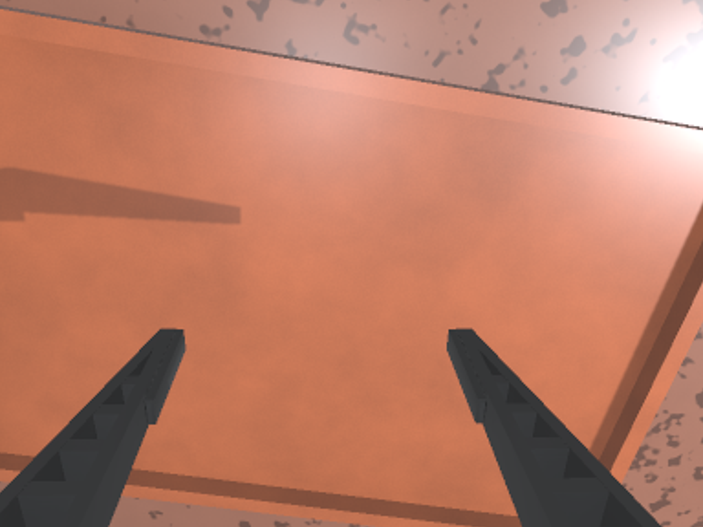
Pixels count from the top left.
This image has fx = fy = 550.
**What is the range offset of the tray at (297, 258) behind the spot at (2, 13), in inches? Roughly is fine.**
2

**How far from the camera would you say the spot at (427, 48) is, in inches? Roughly is fine.**
8

**The spot at (323, 172) is how far from the camera, in inches? Roughly is fine.**
8

**In three-dimensional space, how far apart are the spot at (313, 357) and the tray at (297, 258), in inches? Roughly is fine.**
2

**Please tell me the depth of the spot at (149, 297) as seen from the camera. Measure in inches. Roughly is fine.**
9

**For this image, determine the depth of the spot at (19, 463). Measure in inches. Roughly is fine.**
10

